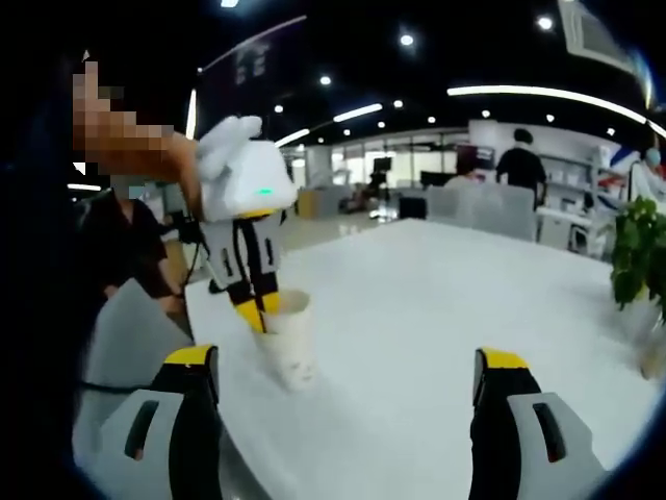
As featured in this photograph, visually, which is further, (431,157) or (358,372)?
(431,157)

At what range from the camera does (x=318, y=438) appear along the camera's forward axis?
0.589 feet

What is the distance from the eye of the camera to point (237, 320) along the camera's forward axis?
1.316ft

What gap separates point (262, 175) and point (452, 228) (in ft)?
3.632

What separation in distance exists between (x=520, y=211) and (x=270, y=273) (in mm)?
1167

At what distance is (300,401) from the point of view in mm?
231

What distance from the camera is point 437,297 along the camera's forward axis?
45.1 centimetres

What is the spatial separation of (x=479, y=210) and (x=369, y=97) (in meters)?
4.011

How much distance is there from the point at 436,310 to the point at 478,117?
5487 mm

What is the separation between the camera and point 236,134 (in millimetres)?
115

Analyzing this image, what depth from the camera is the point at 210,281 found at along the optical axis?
52.8 centimetres

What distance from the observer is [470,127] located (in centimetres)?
393.0

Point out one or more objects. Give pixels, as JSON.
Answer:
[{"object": "potted plant", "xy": [637, 250]}]

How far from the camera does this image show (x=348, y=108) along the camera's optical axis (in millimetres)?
4277

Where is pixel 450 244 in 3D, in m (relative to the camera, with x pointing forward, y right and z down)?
(0.805, 0.420, -0.039)

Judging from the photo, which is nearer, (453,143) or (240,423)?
(240,423)

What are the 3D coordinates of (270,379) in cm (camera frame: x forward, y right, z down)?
(26.3, -10.4, 17.7)

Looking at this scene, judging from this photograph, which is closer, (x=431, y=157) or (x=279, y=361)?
(x=279, y=361)
